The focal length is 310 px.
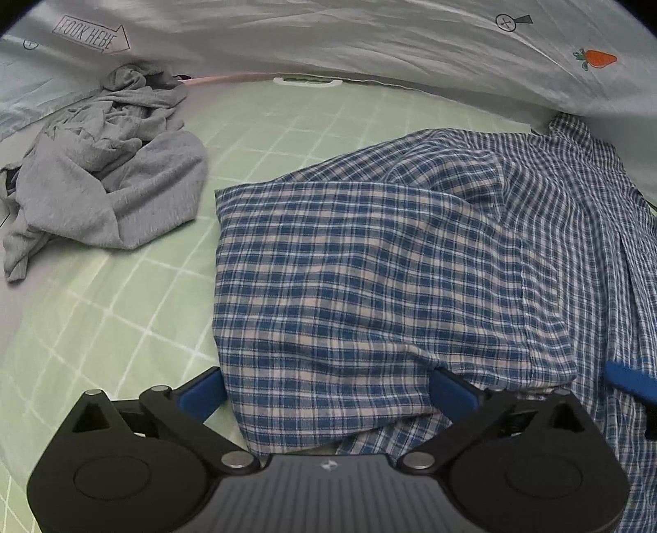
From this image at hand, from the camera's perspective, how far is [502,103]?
299 mm

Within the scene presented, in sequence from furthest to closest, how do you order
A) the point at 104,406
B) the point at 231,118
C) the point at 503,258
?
the point at 231,118
the point at 503,258
the point at 104,406

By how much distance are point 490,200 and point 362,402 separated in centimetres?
16.1

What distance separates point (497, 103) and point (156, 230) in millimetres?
415

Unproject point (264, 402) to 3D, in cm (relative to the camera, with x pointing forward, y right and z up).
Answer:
(12.7, -2.6, -4.4)

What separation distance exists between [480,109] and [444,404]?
15.38 inches

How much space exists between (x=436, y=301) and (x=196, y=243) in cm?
15.2

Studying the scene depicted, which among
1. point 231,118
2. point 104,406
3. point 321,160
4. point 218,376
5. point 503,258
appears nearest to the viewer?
point 104,406

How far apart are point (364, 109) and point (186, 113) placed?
0.210 metres

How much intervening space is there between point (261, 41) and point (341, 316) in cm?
39.4

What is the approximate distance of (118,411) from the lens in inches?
3.04

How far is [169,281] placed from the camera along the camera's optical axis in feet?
0.580

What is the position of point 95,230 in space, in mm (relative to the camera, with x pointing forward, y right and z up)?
(182, -171, 52)

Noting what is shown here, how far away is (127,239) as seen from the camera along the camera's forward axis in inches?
7.36

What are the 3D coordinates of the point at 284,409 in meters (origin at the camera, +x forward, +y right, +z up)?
(0.126, -0.018, -0.047)

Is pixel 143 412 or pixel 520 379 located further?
pixel 520 379

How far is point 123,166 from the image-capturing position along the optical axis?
211 mm

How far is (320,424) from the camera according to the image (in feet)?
0.410

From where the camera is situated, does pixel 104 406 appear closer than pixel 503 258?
Yes

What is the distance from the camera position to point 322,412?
0.416 feet

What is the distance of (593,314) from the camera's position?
164mm

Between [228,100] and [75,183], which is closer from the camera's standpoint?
[75,183]

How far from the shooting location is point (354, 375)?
137 millimetres
